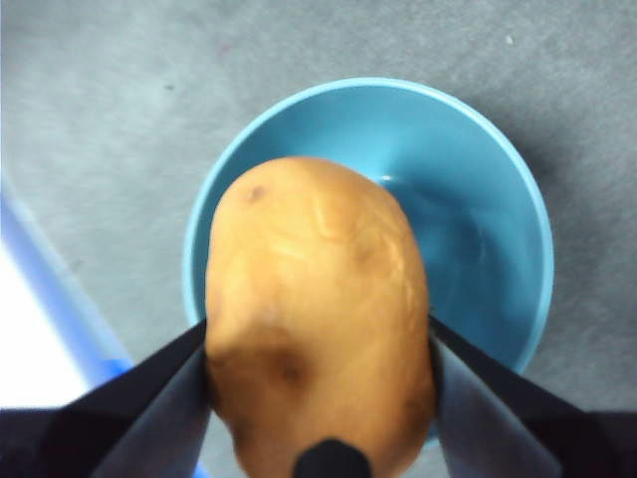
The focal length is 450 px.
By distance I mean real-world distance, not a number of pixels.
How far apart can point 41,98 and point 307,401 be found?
263 mm

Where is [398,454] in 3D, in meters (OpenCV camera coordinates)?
(0.015, 0.044, 0.091)

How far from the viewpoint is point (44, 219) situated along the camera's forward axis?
25.1cm

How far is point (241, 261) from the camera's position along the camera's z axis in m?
0.093

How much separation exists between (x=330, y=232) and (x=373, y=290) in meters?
0.015

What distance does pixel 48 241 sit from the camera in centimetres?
24.9

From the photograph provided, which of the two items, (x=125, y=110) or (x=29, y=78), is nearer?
(x=125, y=110)

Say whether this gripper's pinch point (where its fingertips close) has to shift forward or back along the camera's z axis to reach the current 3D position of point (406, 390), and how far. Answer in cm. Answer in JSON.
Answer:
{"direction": "back", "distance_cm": 4.1}

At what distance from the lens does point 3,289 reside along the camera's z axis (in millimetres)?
256

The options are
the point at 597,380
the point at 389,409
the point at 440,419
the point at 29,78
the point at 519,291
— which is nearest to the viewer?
the point at 389,409

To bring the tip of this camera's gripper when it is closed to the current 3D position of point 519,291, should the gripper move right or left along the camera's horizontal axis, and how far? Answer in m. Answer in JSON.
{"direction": "right", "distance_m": 0.062}

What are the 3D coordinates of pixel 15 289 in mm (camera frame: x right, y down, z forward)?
(-175, 29, 253)

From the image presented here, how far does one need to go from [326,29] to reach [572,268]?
5.99 inches

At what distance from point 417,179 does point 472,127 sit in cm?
4.9

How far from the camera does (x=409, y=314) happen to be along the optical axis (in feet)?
0.310

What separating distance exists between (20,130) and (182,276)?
0.462 ft

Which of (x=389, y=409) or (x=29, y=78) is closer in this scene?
(x=389, y=409)

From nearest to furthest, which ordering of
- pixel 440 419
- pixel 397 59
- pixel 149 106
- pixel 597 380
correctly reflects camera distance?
pixel 440 419 → pixel 597 380 → pixel 397 59 → pixel 149 106

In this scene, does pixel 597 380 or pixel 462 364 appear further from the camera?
pixel 597 380

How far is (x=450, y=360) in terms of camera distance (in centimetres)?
10.5

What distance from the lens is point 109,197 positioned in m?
0.240

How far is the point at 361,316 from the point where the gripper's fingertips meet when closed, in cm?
4.6

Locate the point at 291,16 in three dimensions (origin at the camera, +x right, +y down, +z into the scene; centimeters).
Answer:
(-1.7, -10.9, 22.1)

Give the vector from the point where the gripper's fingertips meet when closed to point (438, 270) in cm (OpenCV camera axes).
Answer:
(4.7, -1.2, 5.3)

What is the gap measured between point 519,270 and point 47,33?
29.0cm

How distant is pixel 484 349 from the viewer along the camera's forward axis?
0.155 m

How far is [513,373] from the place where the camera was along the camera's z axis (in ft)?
0.316
